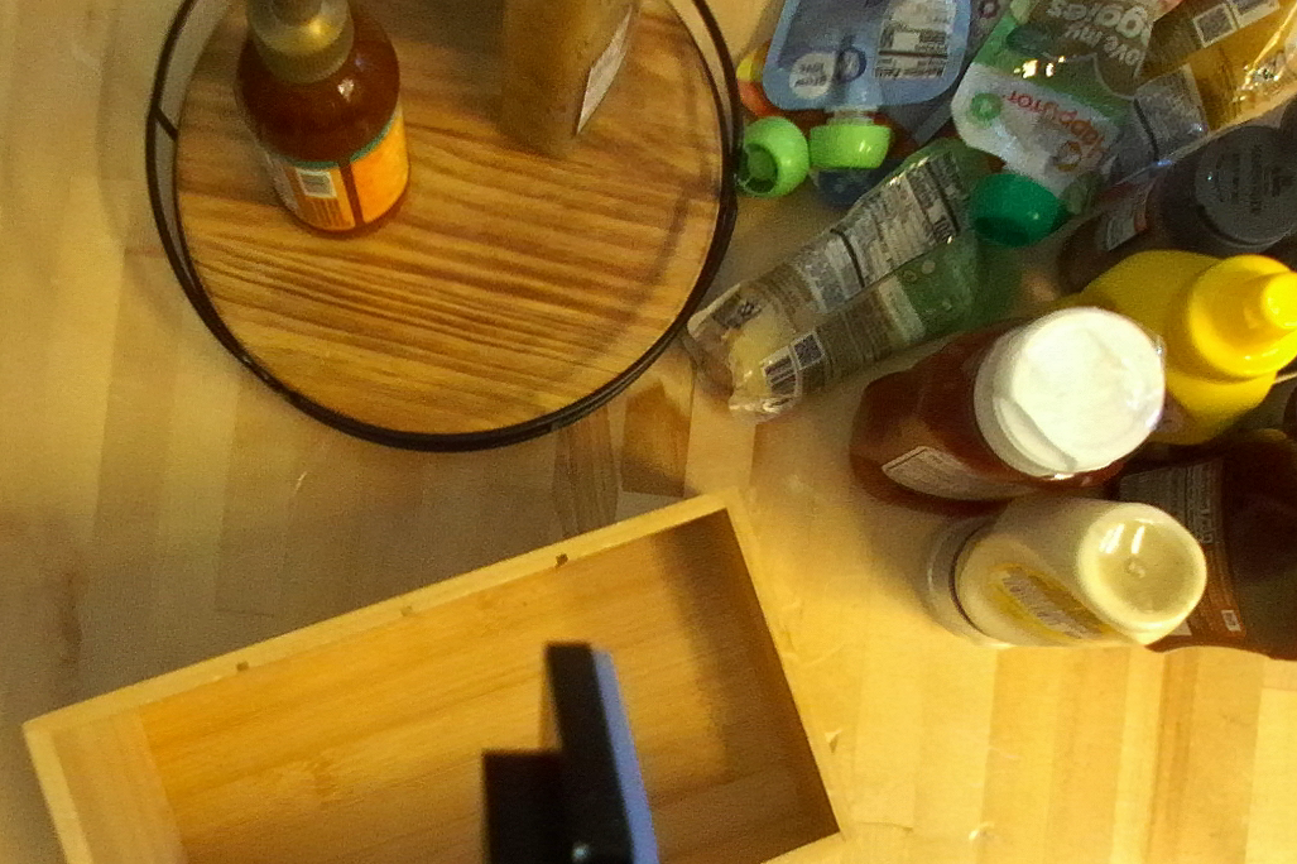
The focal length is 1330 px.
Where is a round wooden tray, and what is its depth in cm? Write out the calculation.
Location: (445, 331)
Edge pixels: (149, 173), (729, 173)
Apparent span = 729 − 149 = 580 px
Actual span ≈ 24.3 cm
Depth = focal length × actual span ÷ apparent span = 1330 × 24.3 ÷ 580 = 55.7 cm
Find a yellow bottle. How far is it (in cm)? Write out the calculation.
Location: (1228, 308)
Edge pixels: (1158, 250), (1261, 402)
Apparent span = √((1261 − 1158)² + (402 − 250)²) = 184 px
Actual span ≈ 6.3 cm
Depth = focal length × actual span ÷ apparent span = 1330 × 6.3 ÷ 184 = 45.5 cm
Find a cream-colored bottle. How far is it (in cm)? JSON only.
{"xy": [1067, 574], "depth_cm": 44.0}
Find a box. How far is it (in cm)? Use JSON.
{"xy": [268, 777], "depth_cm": 56.2}
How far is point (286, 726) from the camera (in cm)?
56.2
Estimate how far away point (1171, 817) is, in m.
0.565
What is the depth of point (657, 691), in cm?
56.2
